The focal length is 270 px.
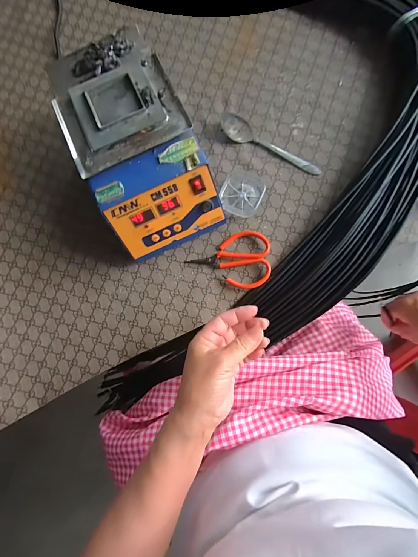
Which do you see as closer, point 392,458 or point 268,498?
point 268,498

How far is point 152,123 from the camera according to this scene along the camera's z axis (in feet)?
0.998

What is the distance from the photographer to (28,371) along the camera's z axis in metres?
0.366

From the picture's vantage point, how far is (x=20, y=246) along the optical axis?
393 millimetres

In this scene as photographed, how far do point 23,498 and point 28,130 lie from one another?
1.042 m

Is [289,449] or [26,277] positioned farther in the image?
[26,277]

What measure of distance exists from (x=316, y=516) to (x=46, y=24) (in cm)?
73.5

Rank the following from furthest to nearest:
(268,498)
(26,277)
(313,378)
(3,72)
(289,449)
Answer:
(3,72) → (26,277) → (313,378) → (289,449) → (268,498)

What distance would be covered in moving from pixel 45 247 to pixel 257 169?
325 mm

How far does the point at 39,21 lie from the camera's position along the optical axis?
0.441m

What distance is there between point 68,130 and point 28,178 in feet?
0.494

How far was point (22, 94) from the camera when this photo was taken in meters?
0.429

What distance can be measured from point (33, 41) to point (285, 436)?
687 mm

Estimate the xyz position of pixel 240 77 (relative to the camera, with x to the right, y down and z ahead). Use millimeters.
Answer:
(47, -300, 403)

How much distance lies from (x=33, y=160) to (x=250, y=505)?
525 millimetres

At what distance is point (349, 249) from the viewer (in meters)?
0.345

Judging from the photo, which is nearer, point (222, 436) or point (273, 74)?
point (222, 436)

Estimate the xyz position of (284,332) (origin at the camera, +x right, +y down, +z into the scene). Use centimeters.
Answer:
(10.3, 7.4, 37.0)

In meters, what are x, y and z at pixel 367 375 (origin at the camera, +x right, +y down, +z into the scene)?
(0.204, 0.125, 0.346)

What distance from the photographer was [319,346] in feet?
1.253

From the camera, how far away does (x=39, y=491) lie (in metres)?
0.852

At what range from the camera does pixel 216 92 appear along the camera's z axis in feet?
1.328

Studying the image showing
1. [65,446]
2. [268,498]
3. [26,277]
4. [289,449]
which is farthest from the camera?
[65,446]
